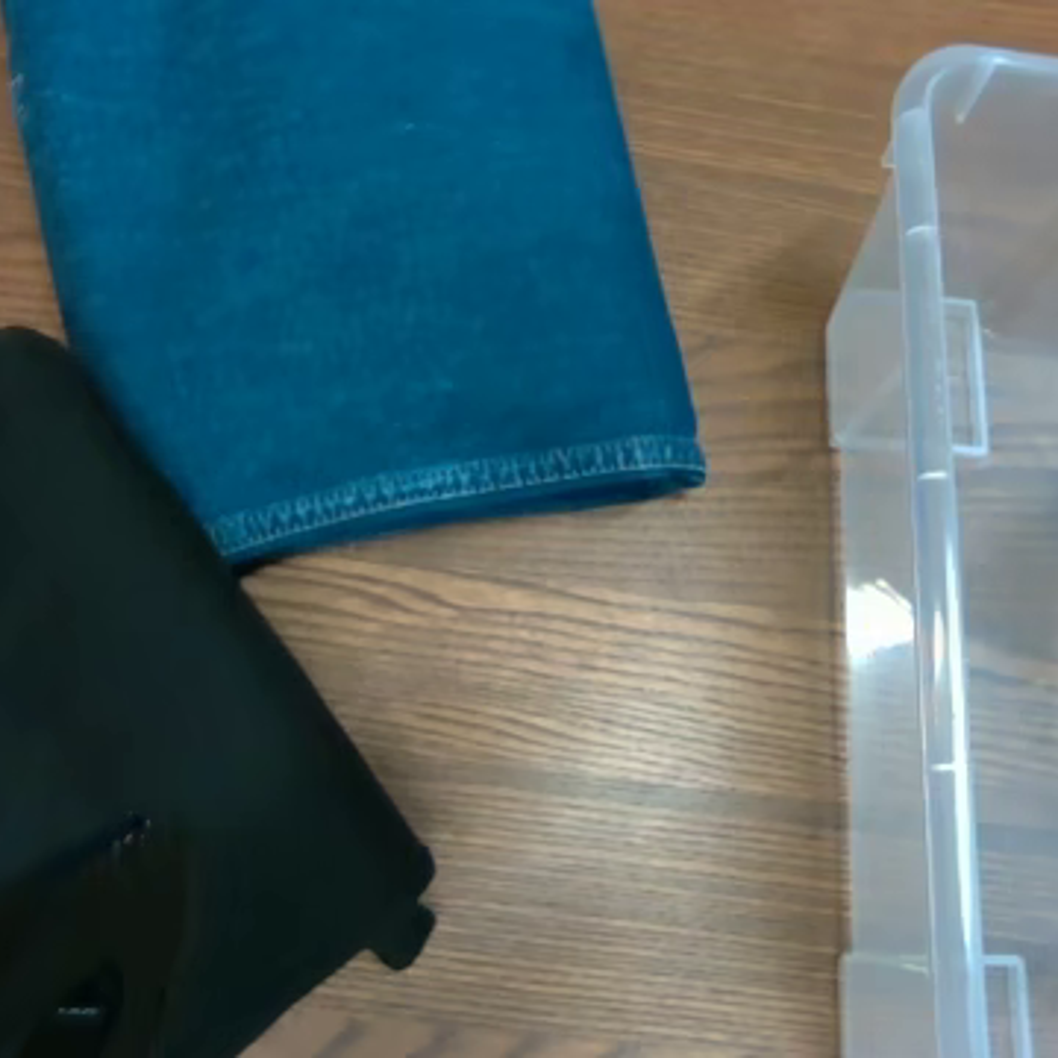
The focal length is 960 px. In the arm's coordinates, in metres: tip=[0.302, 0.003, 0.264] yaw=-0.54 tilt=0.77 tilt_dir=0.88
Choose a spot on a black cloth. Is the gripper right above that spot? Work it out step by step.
Black cloth: pixel (30, 680)
Spot straight below the gripper: (533, 839)
Offset right in the image ≈ -0.161 m
Offset up in the image ≈ 0.046 m
Image right, in the arm's axes = (cos(yaw), sin(yaw)) = (cos(-0.54), sin(-0.54)) = (0.858, -0.514)
Image up, in the arm's axes = (-sin(yaw), cos(yaw)) = (0.514, 0.858)
Move = offset right · image right + offset up · image up = -0.161 · (0.858, -0.514) + 0.046 · (0.514, 0.858) = (-0.114, 0.122) m
Goal = tip + move = (0.302, 0.003) + (-0.114, 0.122) = (0.188, 0.125) m
Length of the move = √((-0.114)² + 0.122²) = 0.167 m
Lined up (within 0.02 m)? 0.167 ≥ 0.02, so no
